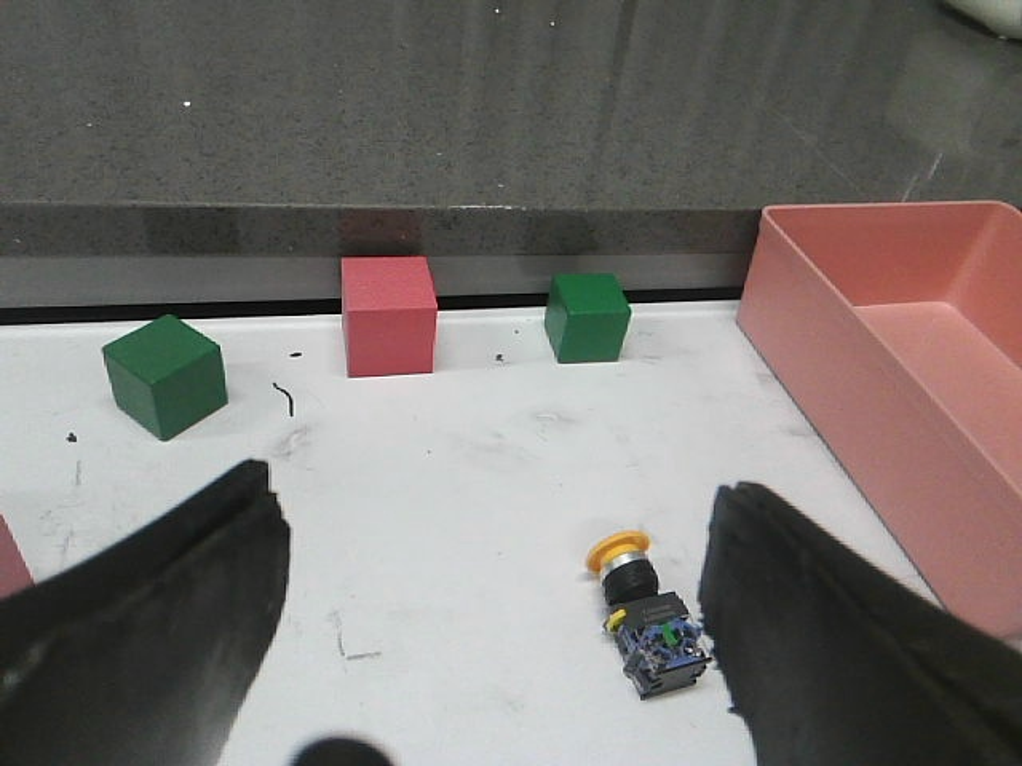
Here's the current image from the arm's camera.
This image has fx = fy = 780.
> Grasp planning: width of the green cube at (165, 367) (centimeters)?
7.3 centimeters
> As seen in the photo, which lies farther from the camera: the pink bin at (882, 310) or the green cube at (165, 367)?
The pink bin
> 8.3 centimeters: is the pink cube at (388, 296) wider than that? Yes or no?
No
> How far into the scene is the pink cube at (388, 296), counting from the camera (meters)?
0.523 meters
